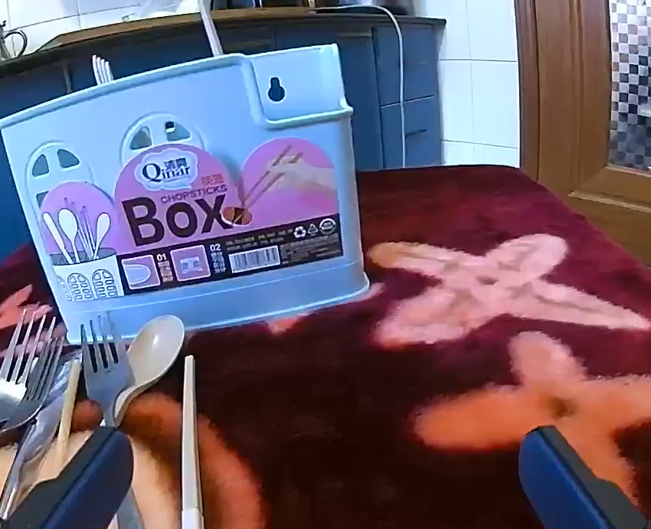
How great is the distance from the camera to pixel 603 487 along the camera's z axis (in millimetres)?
74

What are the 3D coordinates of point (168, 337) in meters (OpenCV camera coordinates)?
(-0.079, 0.036, 0.225)

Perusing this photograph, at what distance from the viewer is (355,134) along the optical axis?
1.221 metres

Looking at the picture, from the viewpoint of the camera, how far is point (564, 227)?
0.322 metres

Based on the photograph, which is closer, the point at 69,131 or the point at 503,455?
the point at 503,455

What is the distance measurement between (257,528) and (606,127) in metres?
1.527

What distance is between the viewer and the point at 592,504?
2.74 inches

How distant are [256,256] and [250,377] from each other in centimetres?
7.2

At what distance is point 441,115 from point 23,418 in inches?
64.05

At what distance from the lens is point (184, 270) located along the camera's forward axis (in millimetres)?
242

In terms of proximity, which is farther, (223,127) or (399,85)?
(399,85)

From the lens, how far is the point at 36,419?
174 millimetres

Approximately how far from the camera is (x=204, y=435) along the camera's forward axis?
0.165 metres

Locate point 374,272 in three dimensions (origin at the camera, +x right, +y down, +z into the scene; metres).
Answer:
(0.030, 0.005, 0.288)

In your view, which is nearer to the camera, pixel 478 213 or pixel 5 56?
pixel 478 213

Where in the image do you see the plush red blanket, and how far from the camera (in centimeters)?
(475, 401), 16.5 centimeters

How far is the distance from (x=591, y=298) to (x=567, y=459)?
17.2cm

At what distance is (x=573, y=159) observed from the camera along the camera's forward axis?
1.357m
